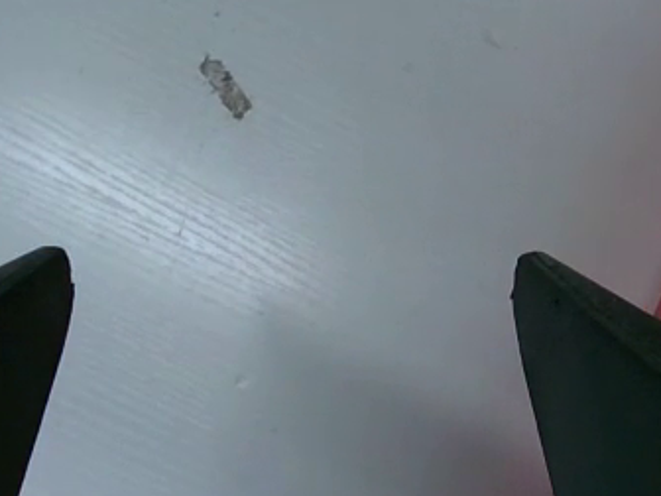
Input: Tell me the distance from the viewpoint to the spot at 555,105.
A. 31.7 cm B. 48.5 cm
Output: A. 31.7 cm
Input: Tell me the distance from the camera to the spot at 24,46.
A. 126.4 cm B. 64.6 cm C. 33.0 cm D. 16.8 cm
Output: C. 33.0 cm
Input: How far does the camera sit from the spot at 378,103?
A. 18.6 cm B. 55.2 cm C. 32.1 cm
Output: C. 32.1 cm
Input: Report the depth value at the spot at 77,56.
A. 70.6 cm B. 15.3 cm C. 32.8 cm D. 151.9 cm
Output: C. 32.8 cm
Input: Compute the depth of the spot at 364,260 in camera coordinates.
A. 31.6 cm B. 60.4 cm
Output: A. 31.6 cm
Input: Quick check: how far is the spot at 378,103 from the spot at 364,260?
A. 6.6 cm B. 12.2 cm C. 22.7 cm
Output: A. 6.6 cm
